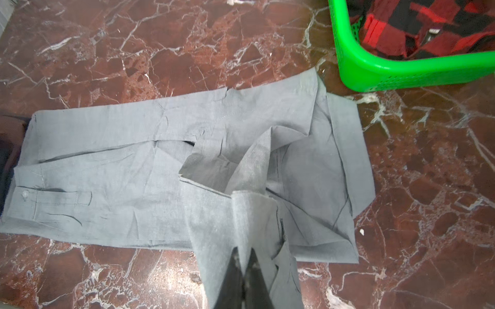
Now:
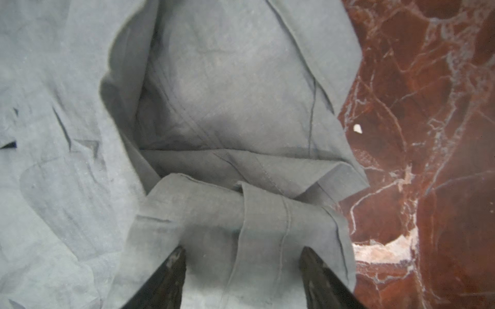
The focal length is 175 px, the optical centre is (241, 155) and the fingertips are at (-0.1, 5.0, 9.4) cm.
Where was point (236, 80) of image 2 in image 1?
[311, 176]
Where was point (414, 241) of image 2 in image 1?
out of view
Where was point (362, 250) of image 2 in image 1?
[342, 305]
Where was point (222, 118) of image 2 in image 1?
[296, 188]
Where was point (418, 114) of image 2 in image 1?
[397, 242]
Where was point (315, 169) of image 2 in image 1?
[333, 236]
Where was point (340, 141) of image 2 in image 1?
[350, 231]
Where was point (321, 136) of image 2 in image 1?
[342, 223]
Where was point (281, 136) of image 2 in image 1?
[321, 213]
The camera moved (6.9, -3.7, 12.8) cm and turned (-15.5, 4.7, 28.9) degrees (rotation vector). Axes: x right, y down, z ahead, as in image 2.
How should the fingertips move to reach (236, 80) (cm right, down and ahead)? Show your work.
Same point in image 1: (311, 176)
Lens distortion: small
Corrected for the turn = (311, 176) rotated by (15.5, -4.7, -28.9) degrees = (287, 97)
Shift in x = 287 − 236 = 51 px
Pixels from centre = 287 − 241 = 46 px
Depth = (focal length × move right − pixels from centre × move ahead) / shift = (175 × 6.9 − 46 × 12.8) / 51 = (1207.5 − 588.8) / 51 = 618.7 / 51 = 12.1 cm
Right of the camera ≈ -0.3 cm
Down from the camera ≈ -4.9 cm
From the fingertips = (right, down, depth) − fingertips = (-0.3, -4.9, 12.1) − (-0.1, 5.0, 9.4) = (-0.2, -9.9, 2.7) cm
Is that point where the fingertips would close? no
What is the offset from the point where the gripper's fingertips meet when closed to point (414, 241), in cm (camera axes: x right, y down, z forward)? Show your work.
Same point in image 1: out of view, so can't triangulate
Depth ≈ 13.7 cm
Right of the camera ≈ 13.7 cm
Down from the camera ≈ 6.3 cm
From the fingertips = (right, down, depth) − fingertips = (13.7, 6.3, 13.7) − (-0.1, 5.0, 9.4) = (13.8, 1.3, 4.3) cm
Is that point where the fingertips would close? no
